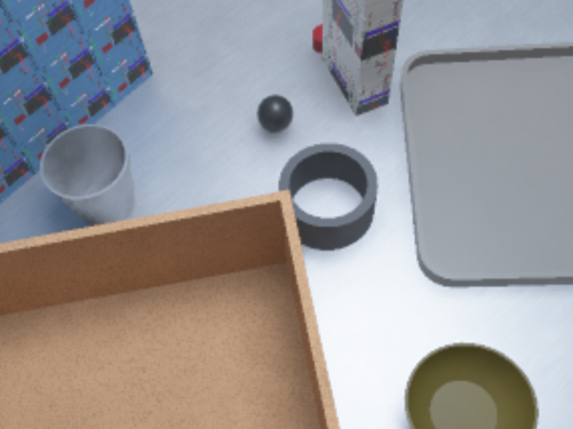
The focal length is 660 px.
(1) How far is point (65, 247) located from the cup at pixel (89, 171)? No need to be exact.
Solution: 16 cm.
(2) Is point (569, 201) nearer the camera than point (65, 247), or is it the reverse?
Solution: Point (65, 247).
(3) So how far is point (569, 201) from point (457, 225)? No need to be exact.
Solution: 11 cm.
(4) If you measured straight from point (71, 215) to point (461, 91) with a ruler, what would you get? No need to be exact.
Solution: 45 cm.
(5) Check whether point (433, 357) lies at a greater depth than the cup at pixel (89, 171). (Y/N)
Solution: N.
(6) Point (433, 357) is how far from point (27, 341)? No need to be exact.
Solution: 39 cm.
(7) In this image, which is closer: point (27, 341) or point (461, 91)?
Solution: Point (27, 341).
